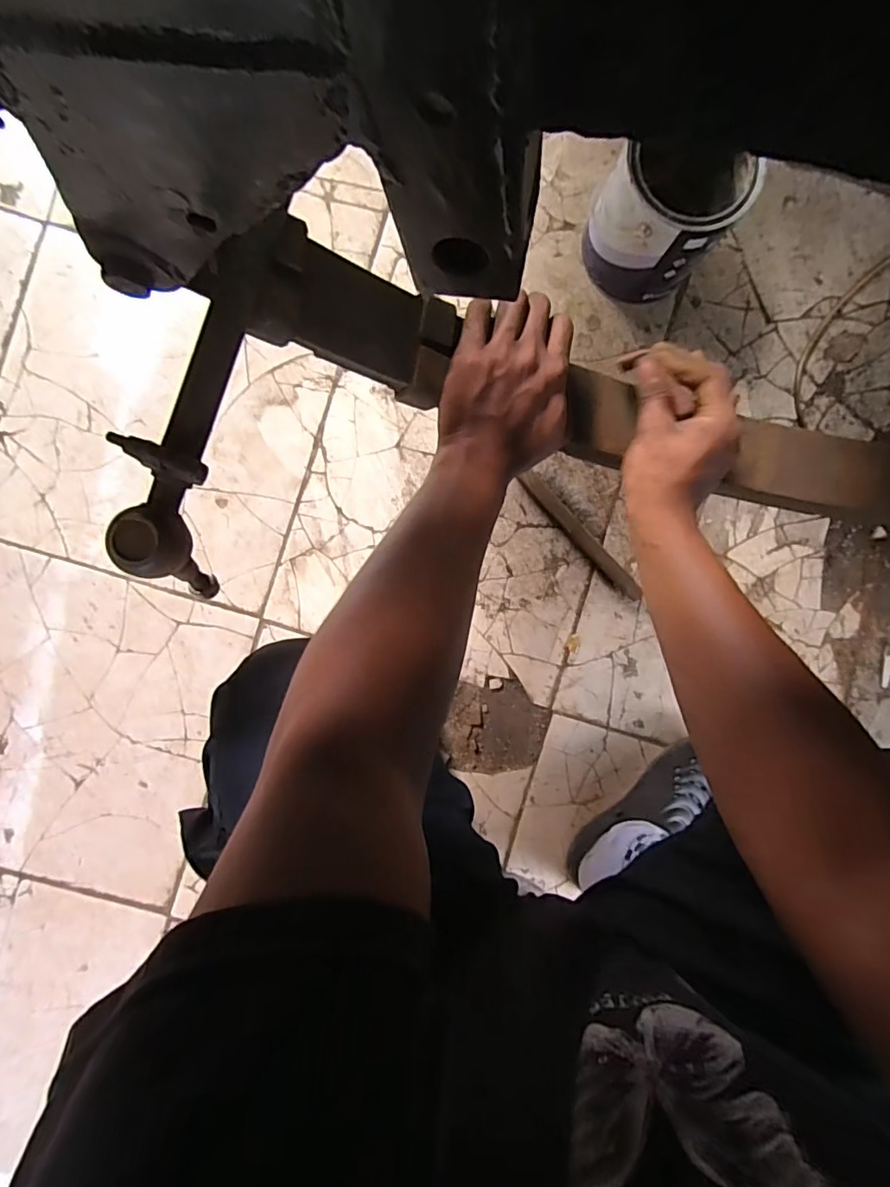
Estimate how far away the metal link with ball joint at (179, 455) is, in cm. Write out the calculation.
Endpoints: (221, 303), (190, 588)
Actual size ≈ 17.5 cm
Apparent size = sqrt((221 - 190)^2 + (588 - 303)^2) = 287 px
Focal length ≈ 530 px
Distance from the camera = focal length * actual size / apparent size = 530 * 17.5 / 287 = 32.3 cm
